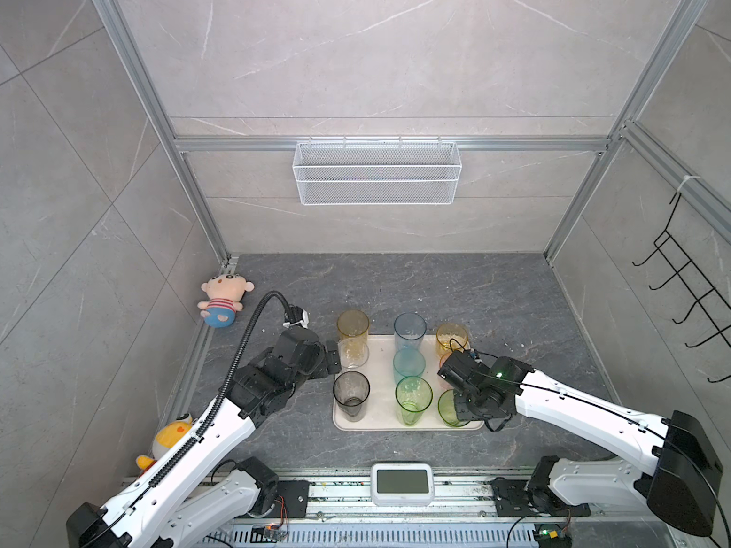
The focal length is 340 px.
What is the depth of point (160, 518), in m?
0.41
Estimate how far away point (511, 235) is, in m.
1.21
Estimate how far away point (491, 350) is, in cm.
99.5
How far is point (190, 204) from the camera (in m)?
1.06
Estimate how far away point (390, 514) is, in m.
0.74
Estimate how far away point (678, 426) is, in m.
0.43
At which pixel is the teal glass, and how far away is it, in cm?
(406, 362), 96.3 cm
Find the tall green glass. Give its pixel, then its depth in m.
(409, 397), 0.762 m
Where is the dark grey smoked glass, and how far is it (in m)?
(356, 385), 0.767 m
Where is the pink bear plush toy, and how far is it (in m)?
(225, 292), 1.038 m
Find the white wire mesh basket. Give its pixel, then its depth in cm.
(427, 176), 90.5 cm
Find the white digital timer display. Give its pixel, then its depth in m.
(394, 484), 0.732 m
